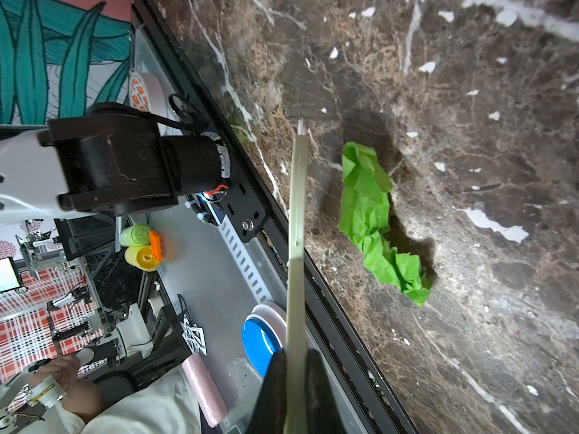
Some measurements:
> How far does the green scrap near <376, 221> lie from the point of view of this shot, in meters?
It's 0.178 m away.
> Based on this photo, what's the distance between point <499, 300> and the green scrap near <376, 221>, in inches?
About 3.3 in apart.
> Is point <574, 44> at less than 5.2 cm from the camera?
No.
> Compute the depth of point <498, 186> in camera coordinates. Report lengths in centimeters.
That's 13.4 cm.
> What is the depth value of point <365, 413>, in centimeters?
Around 23.7 cm.
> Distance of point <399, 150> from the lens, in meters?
I'd say 0.167 m.
